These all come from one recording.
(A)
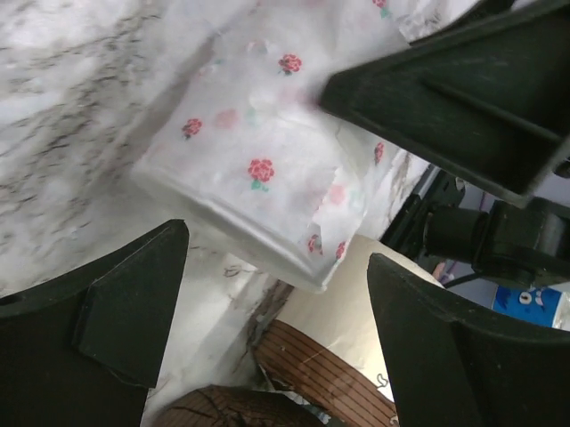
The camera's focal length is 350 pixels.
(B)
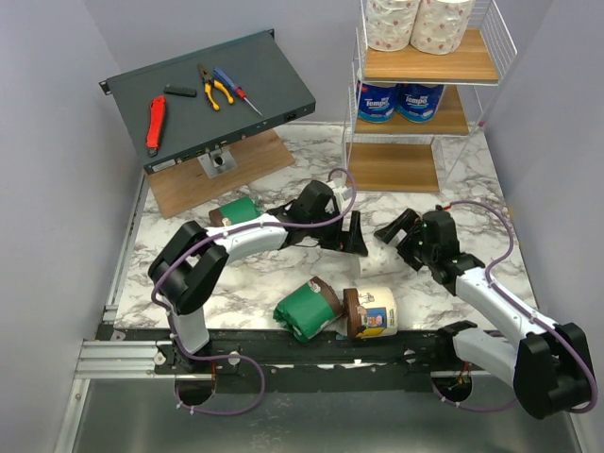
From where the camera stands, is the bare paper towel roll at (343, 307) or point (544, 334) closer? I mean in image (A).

That would be point (544, 334).

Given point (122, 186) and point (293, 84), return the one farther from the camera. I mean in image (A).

point (122, 186)

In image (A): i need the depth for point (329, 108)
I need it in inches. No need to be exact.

Roughly 5 inches.

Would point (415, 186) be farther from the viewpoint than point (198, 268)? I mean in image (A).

Yes.

